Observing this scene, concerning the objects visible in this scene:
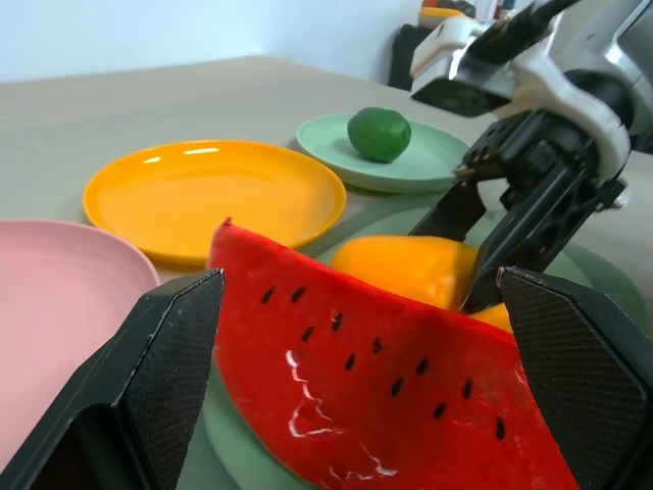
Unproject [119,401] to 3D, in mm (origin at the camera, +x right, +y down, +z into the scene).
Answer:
(-30, 22, 56)

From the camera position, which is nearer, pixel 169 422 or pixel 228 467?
pixel 169 422

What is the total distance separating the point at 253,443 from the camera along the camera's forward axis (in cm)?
15.6

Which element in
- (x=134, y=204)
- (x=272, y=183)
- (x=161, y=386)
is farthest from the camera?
(x=272, y=183)

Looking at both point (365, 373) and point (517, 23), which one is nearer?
point (365, 373)

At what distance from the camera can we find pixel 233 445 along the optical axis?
158mm

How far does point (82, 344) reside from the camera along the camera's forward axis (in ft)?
0.64

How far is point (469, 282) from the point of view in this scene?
0.566 feet

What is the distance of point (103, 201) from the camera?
28.8 centimetres

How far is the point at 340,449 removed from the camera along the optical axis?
5.23 inches

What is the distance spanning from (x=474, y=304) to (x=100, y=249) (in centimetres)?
20.8

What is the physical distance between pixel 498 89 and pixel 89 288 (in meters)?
0.24

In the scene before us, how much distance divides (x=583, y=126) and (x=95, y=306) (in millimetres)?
255

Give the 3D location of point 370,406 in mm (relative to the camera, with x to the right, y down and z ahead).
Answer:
(14, 51, 128)

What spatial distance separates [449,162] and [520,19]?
27.5 centimetres

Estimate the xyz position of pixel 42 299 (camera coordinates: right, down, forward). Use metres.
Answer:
(-0.157, 0.029, 0.218)

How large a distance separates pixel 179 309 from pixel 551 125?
0.582ft

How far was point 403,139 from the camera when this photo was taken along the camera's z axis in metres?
0.41

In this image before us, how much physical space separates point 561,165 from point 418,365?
11.1cm

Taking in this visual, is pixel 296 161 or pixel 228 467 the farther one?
pixel 296 161

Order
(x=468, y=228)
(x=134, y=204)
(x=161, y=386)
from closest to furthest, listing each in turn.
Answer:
(x=161, y=386) → (x=468, y=228) → (x=134, y=204)

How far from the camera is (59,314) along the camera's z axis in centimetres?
21.0

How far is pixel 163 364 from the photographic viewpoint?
2.66 inches
